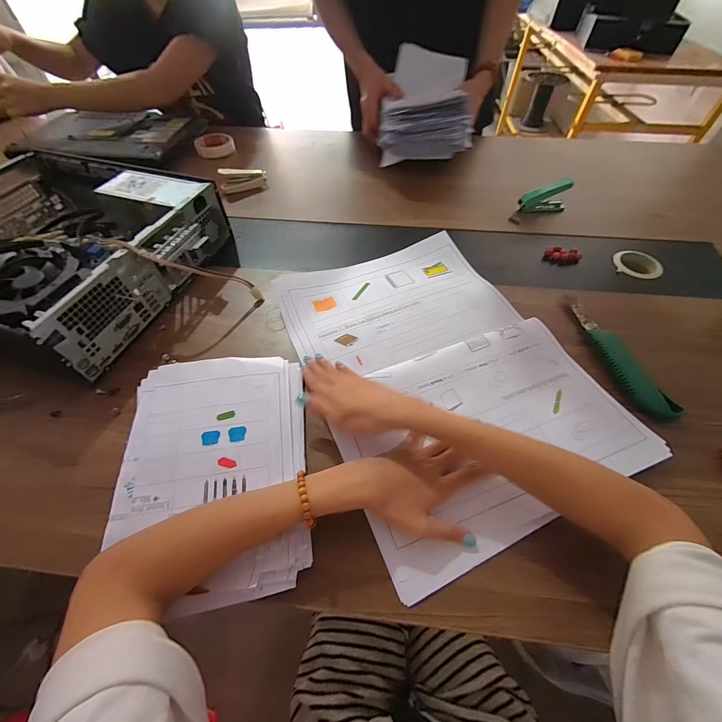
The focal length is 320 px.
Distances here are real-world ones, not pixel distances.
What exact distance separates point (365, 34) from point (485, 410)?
0.89 meters

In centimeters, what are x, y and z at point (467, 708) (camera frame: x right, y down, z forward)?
(12.3, 40.2, 37.0)

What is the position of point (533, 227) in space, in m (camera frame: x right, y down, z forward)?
(0.350, -0.272, 0.651)

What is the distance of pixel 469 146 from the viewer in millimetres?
659

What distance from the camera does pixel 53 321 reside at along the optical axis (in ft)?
1.12

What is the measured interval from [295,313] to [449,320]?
218mm

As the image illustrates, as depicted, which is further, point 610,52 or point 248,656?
point 610,52

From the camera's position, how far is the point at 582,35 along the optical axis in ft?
4.19

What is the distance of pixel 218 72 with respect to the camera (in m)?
0.85

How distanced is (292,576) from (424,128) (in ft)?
2.47

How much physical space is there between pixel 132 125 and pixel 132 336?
688 mm

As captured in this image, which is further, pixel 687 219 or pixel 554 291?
pixel 687 219

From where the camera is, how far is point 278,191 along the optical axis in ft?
2.26

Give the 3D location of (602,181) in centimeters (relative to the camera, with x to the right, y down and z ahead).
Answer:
(55.0, -40.8, 72.9)

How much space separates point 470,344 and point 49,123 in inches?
43.14

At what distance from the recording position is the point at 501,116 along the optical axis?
2187 mm

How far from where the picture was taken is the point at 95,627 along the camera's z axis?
213mm

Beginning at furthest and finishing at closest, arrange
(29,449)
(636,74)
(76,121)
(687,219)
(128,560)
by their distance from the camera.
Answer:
(636,74), (76,121), (687,219), (29,449), (128,560)

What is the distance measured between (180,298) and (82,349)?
149 millimetres

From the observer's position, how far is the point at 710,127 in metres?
1.20

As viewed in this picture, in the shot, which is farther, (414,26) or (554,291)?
(414,26)

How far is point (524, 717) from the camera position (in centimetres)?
37.9

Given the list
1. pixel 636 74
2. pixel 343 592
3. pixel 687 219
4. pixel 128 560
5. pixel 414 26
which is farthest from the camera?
pixel 636 74
